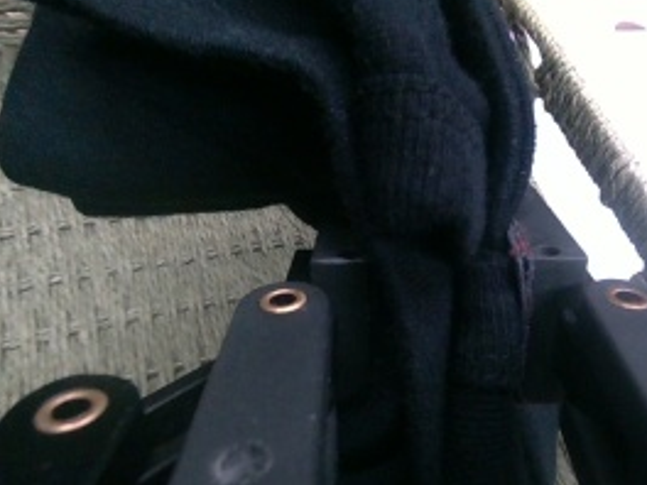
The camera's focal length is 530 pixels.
Tell me how far into the scene the black garment at 432,206 sits, measured from the camera.
Looks like 7.8 cm.
Which of point 194,135 and point 40,216 is the camera farther from?
Point 40,216.
does point 18,219 sit closer to the lens than point 425,18 does
No.
